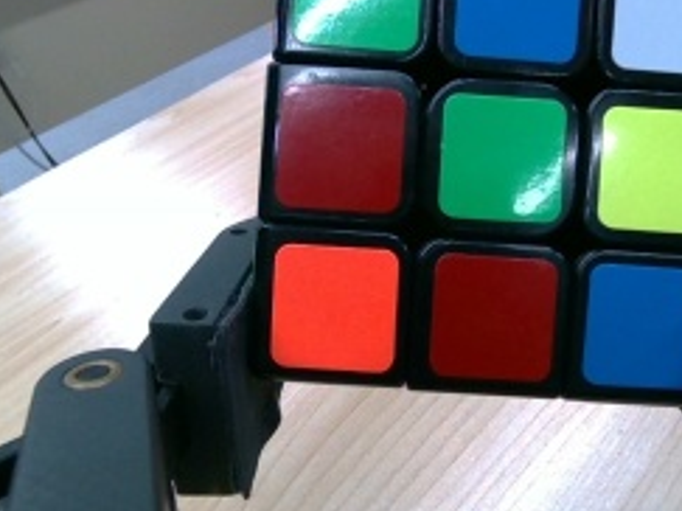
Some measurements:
more remote of the spot at pixel column 428, row 363 and the spot at pixel column 239, row 51:
the spot at pixel column 239, row 51
the spot at pixel column 529, row 442 depth (from camera):
19.3 centimeters
range the spot at pixel column 68, row 29 to the spot at pixel column 557, row 377:
163.0 centimeters
nearer the camera, the spot at pixel column 88, row 195 or the spot at pixel column 492, row 495:
the spot at pixel column 492, row 495
